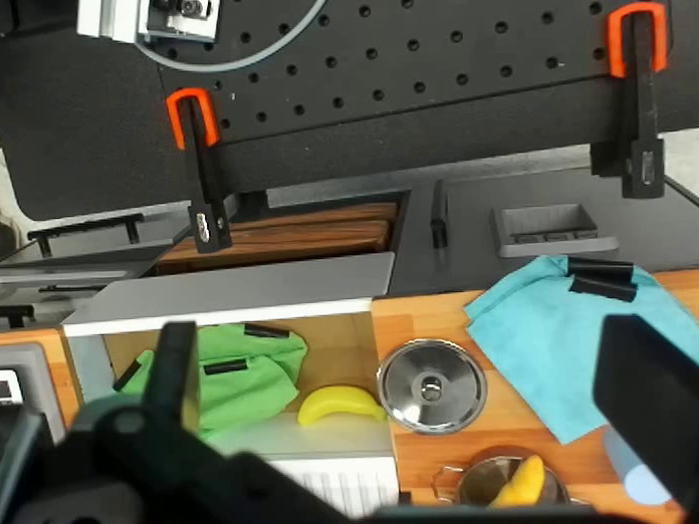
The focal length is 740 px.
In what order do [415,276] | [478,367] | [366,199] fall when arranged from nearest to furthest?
[478,367] < [415,276] < [366,199]

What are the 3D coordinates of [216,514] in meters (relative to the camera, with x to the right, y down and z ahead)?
(-0.016, 0.030, 0.085)

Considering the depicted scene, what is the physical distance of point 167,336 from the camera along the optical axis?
138mm

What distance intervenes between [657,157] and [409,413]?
35.8cm

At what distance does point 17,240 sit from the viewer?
4.901 ft

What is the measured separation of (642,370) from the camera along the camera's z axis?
14.8cm

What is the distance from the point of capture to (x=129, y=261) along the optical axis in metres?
1.148

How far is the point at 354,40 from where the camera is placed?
48.2cm

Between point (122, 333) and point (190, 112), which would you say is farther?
point (122, 333)

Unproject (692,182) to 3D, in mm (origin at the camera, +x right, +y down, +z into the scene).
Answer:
(527, -123, 1200)

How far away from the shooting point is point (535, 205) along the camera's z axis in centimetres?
102.3

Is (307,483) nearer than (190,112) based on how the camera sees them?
No

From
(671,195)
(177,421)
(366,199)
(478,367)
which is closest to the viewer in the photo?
(177,421)

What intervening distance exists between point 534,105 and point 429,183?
0.790 metres

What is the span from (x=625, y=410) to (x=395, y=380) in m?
0.558

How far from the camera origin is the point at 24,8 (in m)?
0.511

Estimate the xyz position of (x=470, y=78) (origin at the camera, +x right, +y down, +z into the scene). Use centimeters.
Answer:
(7.6, -11.7, 47.9)

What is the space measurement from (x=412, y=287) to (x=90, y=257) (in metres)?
0.712

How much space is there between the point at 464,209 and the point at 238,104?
61.4 cm

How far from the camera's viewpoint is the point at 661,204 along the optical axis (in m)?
0.914

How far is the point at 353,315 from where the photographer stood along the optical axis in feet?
2.664

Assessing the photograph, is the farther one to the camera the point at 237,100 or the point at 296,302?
the point at 296,302

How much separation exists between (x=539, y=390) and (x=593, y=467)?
0.097 m
